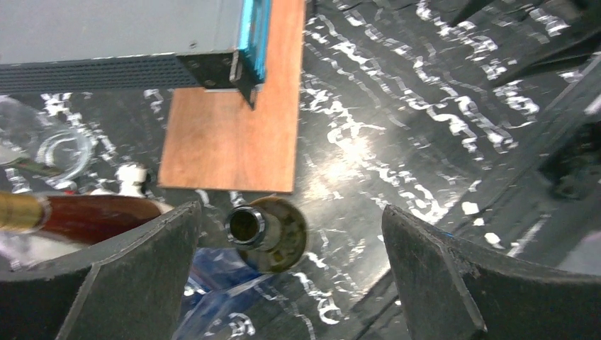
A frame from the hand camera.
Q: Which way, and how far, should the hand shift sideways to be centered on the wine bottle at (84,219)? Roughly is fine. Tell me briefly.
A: Just about 0.19 m to the left.
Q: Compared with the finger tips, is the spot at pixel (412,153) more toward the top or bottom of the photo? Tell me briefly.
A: The spot at pixel (412,153) is closer to the top edge than the finger tips.
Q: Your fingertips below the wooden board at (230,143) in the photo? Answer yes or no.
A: Yes.
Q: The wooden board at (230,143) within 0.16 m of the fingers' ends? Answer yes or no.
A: No
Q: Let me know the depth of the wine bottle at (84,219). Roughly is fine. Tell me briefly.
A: Estimated at 0.28 m.
